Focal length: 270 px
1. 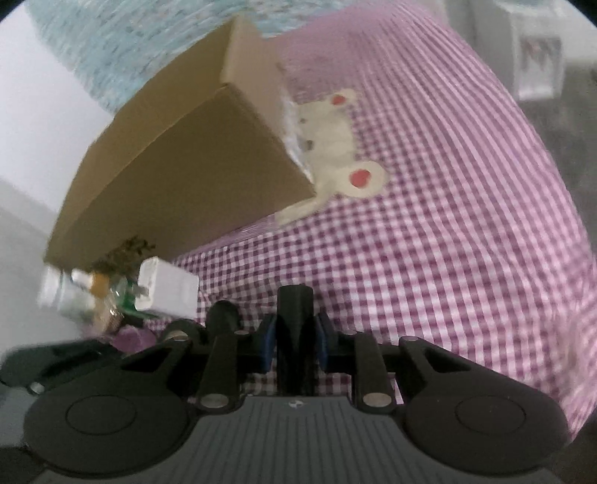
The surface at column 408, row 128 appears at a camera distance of 20.4 centimetres.
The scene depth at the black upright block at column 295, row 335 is 12.6 centimetres.
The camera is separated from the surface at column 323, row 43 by 32.4 centimetres.
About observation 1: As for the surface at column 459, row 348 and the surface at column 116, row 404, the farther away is the surface at column 459, row 348.
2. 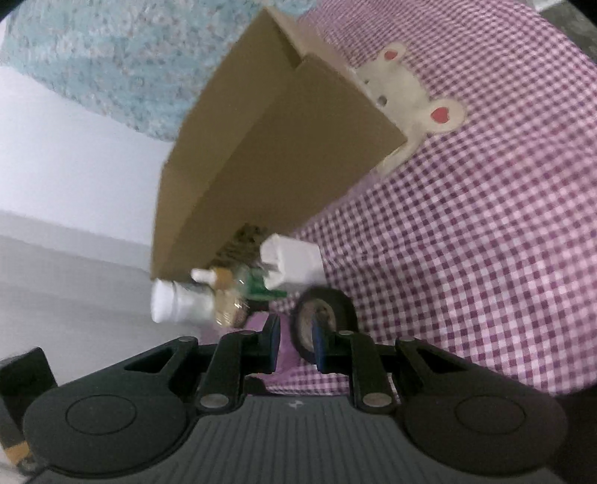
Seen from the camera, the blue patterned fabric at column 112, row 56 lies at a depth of 64.7 centimetres.
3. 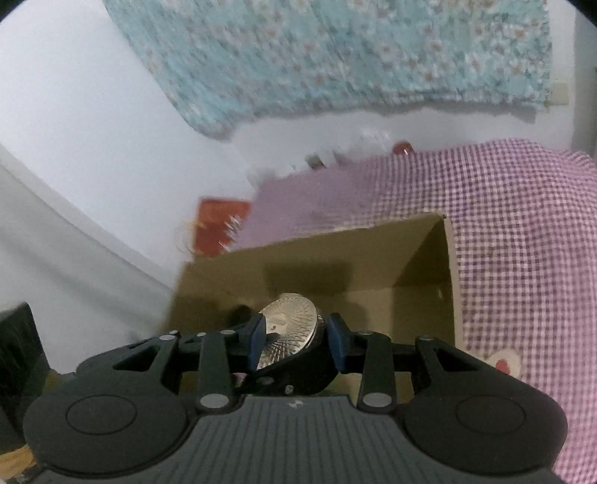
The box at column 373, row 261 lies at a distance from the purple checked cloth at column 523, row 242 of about 16.7 centimetres.
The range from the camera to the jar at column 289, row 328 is 14.3 centimetres.
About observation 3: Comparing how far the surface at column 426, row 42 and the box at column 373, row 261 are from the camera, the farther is the surface at column 426, row 42.
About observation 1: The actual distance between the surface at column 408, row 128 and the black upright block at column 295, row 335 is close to 18.7 centimetres.
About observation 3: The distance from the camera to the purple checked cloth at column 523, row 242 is 22.2 centimetres.
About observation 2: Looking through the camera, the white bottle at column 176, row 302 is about 29.1 centimetres away.
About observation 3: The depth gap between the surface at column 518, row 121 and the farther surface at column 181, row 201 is 32.9 centimetres.
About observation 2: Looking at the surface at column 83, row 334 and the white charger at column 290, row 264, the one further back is the surface at column 83, row 334.
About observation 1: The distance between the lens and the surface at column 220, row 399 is 5.7 centimetres.
